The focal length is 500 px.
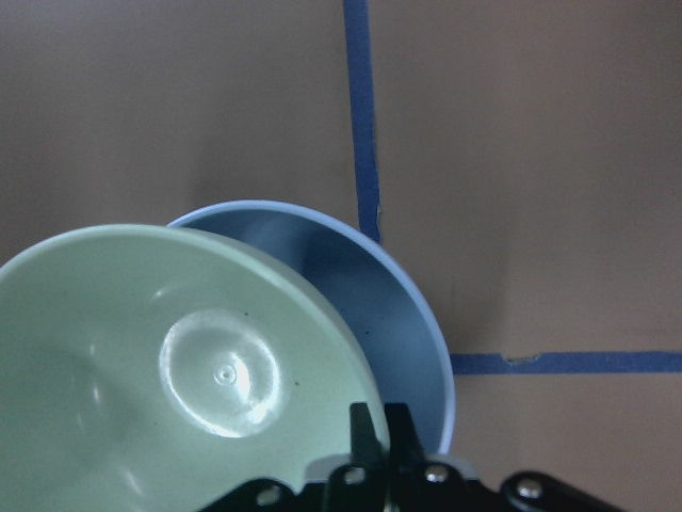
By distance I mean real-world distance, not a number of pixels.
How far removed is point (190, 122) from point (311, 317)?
0.12 metres

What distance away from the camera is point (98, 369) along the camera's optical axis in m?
0.18

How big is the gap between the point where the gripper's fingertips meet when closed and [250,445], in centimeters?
5.9

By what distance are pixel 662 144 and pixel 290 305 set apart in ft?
0.51

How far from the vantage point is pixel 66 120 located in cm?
23.5

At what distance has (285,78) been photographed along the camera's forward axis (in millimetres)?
213

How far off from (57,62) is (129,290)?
0.13m

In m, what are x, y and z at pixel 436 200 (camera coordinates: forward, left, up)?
(0.210, -0.040, 0.024)

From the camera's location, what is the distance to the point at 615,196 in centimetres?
19.8

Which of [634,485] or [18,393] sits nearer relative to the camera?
[18,393]

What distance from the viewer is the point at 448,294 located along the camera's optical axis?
0.22 metres

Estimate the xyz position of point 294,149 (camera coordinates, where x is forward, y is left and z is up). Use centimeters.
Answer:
(21.7, 2.1, 4.7)

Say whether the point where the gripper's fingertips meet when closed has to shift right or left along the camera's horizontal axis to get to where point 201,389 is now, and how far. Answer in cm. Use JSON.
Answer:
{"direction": "left", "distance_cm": 6.7}

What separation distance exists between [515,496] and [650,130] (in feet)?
0.51

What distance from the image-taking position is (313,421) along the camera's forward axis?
17.7 cm

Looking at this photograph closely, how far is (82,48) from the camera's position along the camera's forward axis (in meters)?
0.23

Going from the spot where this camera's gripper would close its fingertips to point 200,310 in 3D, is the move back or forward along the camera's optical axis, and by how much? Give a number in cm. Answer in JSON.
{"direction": "forward", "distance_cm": 2.3}

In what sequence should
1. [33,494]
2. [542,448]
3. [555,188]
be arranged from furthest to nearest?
[542,448]
[555,188]
[33,494]

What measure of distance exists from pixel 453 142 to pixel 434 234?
0.04 meters

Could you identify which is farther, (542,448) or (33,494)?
(542,448)

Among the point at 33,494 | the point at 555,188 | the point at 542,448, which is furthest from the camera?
the point at 542,448

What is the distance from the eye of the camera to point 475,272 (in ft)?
0.70

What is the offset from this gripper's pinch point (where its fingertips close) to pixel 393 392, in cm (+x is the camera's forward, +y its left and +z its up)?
(6.2, -1.1, -0.3)

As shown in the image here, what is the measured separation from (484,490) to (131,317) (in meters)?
0.13

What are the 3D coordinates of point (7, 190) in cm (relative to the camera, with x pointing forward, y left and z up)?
(24.8, 16.8, 3.3)

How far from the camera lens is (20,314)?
0.15m
